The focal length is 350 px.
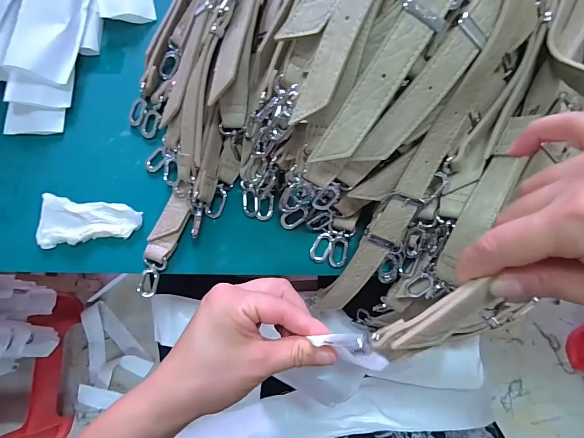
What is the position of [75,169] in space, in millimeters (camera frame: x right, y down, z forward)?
(-220, -50, 358)

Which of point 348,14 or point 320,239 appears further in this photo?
point 320,239

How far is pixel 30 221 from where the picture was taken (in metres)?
0.341

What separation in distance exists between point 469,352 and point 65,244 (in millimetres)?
439

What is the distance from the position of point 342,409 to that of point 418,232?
205 millimetres

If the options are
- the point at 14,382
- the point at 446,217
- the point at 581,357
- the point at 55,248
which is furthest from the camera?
the point at 14,382

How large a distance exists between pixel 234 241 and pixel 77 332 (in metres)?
0.934

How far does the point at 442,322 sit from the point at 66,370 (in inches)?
45.51

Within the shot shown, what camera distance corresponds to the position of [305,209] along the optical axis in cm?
33.5

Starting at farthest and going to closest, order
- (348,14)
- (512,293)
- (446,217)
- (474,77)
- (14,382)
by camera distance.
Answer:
1. (14,382)
2. (446,217)
3. (474,77)
4. (348,14)
5. (512,293)

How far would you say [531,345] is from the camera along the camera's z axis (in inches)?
40.18

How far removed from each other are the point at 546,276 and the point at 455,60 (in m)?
0.148

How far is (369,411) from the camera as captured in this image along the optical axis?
36.8cm

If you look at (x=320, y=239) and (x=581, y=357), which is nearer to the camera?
(x=320, y=239)

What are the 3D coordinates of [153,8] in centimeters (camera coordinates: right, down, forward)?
(-15.8, -24.1, 40.2)

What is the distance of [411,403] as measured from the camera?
377 millimetres

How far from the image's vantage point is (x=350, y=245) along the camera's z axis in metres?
0.330

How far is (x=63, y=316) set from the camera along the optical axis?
0.991m

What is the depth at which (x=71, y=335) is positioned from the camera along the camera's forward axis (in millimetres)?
1003

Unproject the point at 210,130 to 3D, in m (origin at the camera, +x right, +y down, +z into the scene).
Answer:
(-0.073, -0.080, 0.316)

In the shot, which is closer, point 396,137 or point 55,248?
point 396,137

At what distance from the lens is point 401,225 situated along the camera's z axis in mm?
294

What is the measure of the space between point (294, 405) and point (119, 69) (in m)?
0.413
